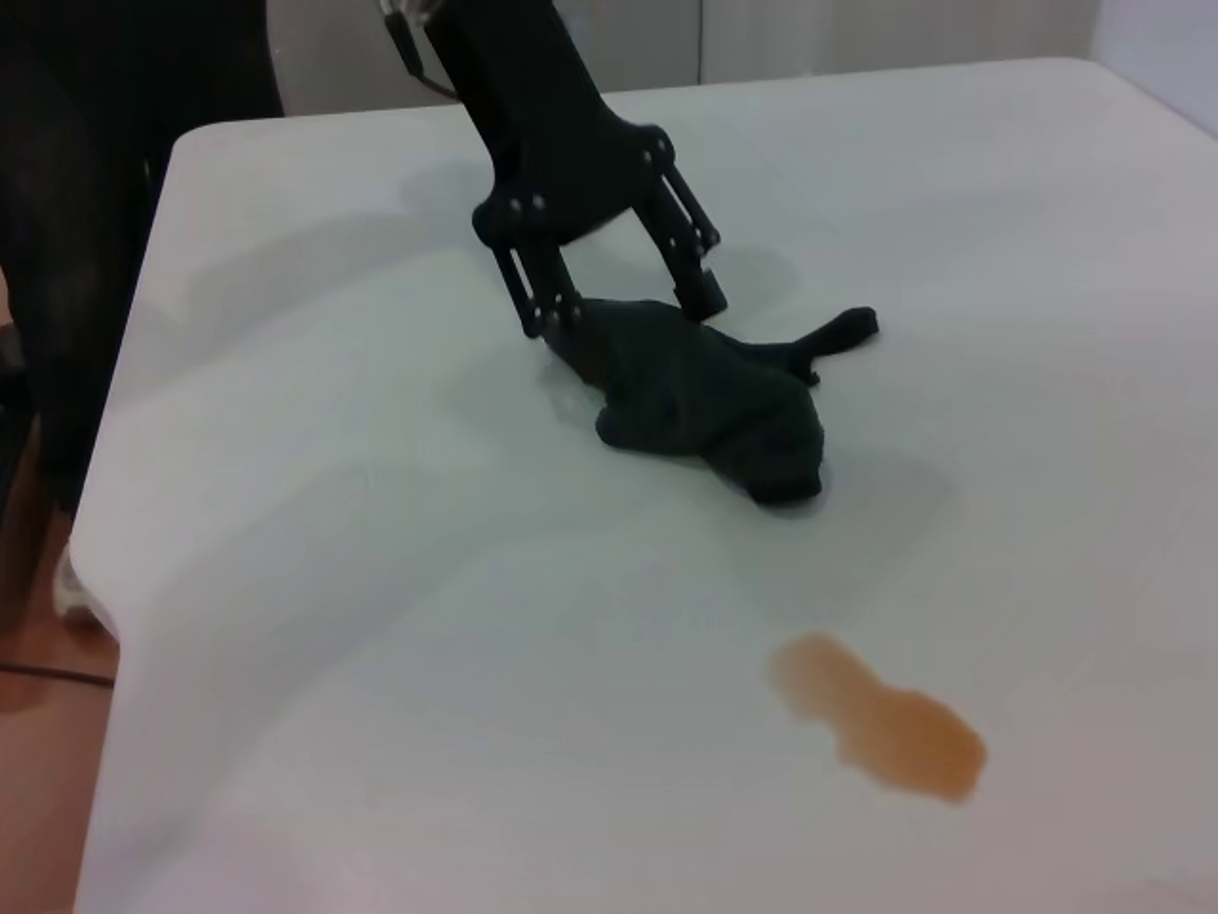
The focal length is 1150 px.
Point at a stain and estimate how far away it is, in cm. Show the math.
Position in the image: (899, 734)
Edges: (774, 662), (975, 781)
Apparent size = √((975 − 774)² + (781 − 662)²) = 234 px
Physical size ≈ 6.7 cm
Distance from the camera = focal length × physical size / apparent size = 1150 × 6.7 / 234 = 32.9 cm
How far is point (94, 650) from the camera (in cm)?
143.7
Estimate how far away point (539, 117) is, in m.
0.407
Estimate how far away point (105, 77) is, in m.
1.151
